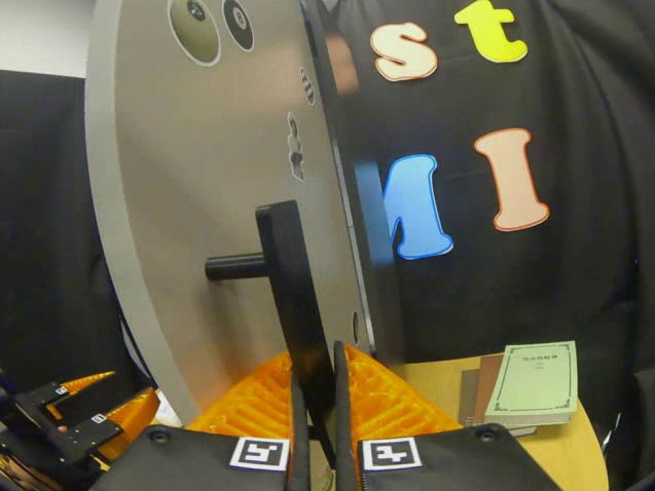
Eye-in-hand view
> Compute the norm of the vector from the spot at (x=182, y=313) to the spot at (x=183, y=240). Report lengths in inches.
Approx. 1.1 in.
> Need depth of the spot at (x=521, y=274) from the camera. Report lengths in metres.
Approx. 0.778 m.
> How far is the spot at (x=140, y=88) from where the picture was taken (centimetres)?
Approx. 7.8 cm.
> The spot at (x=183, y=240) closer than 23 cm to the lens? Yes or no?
Yes.
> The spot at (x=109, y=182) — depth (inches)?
Approx. 2.9 in.
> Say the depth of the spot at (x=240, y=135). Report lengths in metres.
Approx. 0.147 m.
